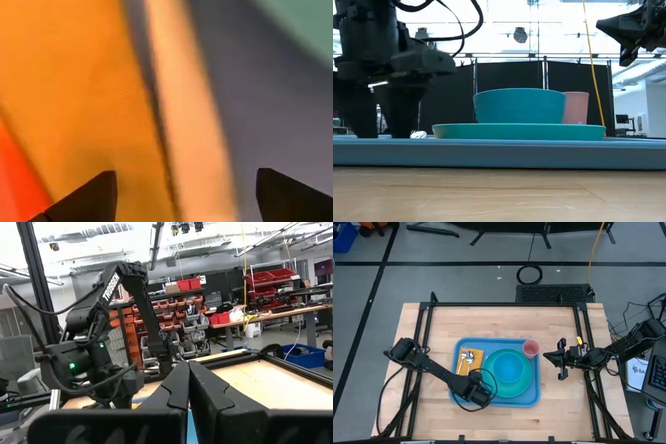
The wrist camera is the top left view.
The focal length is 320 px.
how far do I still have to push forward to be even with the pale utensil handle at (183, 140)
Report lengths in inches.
0.4 inches
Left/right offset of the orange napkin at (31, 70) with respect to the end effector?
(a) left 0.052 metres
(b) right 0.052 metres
a
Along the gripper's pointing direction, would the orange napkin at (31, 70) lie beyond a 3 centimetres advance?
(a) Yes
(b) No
b
